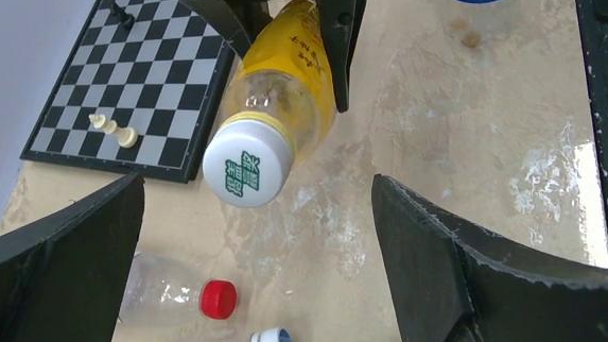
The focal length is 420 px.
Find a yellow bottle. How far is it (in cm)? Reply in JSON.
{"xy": [278, 100], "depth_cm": 16.8}
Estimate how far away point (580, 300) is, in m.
0.048
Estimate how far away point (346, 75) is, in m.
0.254
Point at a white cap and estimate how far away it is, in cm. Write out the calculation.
Position in the image: (247, 163)
Opposite edges: (223, 200), (271, 126)
Apparent size = √((271 − 223)² + (200 − 126)²) = 88 px
True size ≈ 3.3 cm
Depth = focal length × true size ÷ apparent size = 420 × 3.3 ÷ 88 = 15.8 cm
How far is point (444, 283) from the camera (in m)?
0.087
